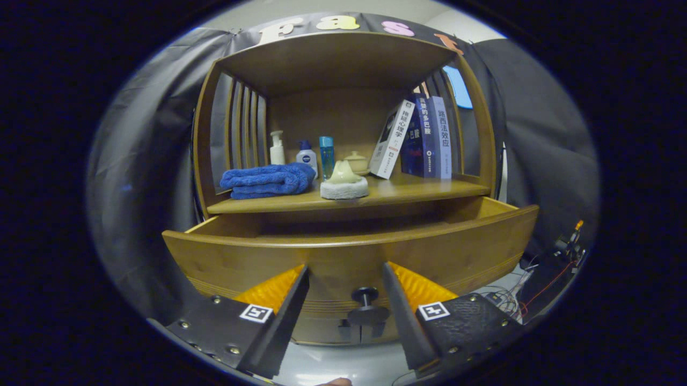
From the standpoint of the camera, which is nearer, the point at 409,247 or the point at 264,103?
the point at 409,247

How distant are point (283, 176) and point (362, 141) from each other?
0.37 m

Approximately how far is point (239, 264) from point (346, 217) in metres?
0.33

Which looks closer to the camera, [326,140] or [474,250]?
[474,250]

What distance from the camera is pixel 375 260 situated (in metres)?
0.14

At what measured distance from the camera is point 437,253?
14.4 cm

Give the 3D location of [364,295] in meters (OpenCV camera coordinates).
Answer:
(0.016, 0.099, 0.137)

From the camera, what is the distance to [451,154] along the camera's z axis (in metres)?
0.38

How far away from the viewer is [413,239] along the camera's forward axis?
0.14 m

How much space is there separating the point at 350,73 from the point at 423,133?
0.30 metres

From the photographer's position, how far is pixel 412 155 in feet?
1.55

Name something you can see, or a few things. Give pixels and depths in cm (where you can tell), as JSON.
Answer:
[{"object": "drawer", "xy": [348, 251], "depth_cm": 14.1}, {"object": "folded blue towel", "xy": [267, 180], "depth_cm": 28.8}, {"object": "wooden cabinet", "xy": [344, 58]}, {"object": "countertop", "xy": [429, 188], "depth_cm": 29.1}, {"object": "dark knob", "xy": [365, 295], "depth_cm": 13.7}]

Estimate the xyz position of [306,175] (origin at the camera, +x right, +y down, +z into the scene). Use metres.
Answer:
(-0.075, -0.053, 0.313)

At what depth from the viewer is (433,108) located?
0.35 metres

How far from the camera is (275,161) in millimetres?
497

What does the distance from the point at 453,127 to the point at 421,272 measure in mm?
391

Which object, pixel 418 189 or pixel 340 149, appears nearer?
pixel 418 189

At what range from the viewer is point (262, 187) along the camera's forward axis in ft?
0.96
